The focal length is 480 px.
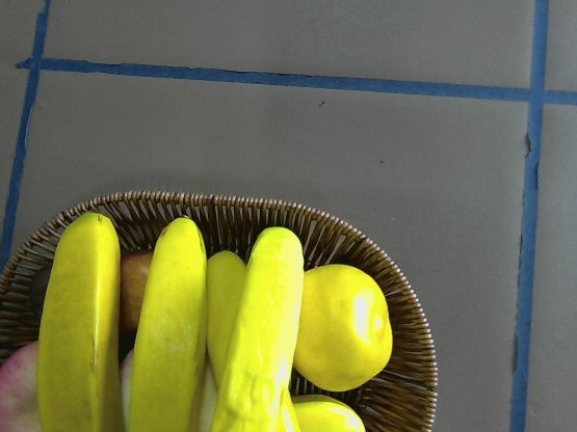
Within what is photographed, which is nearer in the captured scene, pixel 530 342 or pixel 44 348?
pixel 44 348

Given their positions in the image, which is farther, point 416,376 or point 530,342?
point 530,342

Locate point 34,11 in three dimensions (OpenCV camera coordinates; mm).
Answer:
(-217, -175, 402)

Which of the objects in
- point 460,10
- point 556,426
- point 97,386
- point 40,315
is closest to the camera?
point 97,386

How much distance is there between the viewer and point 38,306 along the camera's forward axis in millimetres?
319

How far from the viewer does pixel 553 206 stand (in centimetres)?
35.9

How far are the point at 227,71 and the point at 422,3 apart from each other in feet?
0.532

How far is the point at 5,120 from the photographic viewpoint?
39.5 cm

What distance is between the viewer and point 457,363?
1.157 ft

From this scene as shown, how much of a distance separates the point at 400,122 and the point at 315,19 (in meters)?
0.108

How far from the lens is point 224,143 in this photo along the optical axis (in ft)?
1.247

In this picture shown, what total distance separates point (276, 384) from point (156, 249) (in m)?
0.122

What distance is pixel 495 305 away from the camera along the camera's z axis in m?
0.355

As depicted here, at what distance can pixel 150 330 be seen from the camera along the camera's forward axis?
10.55 inches

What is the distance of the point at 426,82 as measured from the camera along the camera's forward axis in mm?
373

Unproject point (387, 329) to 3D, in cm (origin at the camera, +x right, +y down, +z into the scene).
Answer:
(6.2, 7.2, 30.7)

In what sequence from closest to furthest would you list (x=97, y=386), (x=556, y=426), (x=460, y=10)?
(x=97, y=386), (x=556, y=426), (x=460, y=10)

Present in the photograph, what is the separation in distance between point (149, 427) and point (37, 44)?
327 millimetres

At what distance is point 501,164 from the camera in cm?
36.4

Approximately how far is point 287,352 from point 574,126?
28.2 centimetres

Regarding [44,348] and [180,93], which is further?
[180,93]

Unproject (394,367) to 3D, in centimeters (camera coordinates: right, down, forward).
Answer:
(7.2, 10.3, 33.1)

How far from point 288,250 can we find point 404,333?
10.3 cm
